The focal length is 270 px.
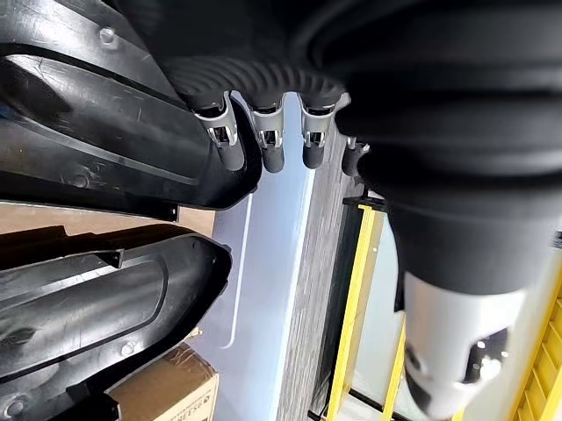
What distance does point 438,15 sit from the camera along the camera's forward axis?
0.135 feet

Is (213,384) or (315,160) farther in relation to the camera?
(213,384)

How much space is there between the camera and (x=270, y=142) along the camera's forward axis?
0.165 meters

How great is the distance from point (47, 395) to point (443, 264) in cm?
31.0

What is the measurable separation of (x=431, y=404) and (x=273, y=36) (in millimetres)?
98

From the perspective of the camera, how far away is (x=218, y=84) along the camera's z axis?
90mm

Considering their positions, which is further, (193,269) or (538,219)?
(193,269)

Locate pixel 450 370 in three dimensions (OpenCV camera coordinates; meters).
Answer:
(0.038, 0.034, 0.064)

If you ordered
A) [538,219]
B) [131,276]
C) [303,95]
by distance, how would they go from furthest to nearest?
[131,276]
[303,95]
[538,219]

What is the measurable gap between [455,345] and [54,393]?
12.01 inches

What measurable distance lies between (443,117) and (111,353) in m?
0.333

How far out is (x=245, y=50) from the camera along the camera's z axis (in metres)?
0.071

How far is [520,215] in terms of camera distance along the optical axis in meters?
0.047

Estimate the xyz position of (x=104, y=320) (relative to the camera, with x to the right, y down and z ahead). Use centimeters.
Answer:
(-17.1, 8.9, 25.9)

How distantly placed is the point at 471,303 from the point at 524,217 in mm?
20

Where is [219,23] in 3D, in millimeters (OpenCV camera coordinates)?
(-16, -47, 64)

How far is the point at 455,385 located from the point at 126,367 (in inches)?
12.29

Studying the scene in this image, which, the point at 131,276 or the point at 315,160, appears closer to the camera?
the point at 315,160

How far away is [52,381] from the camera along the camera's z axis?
8.88 inches

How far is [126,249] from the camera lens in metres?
0.230

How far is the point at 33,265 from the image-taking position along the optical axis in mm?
169

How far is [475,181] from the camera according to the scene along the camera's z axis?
0.048 meters

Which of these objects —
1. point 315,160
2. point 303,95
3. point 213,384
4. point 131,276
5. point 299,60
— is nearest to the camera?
point 299,60
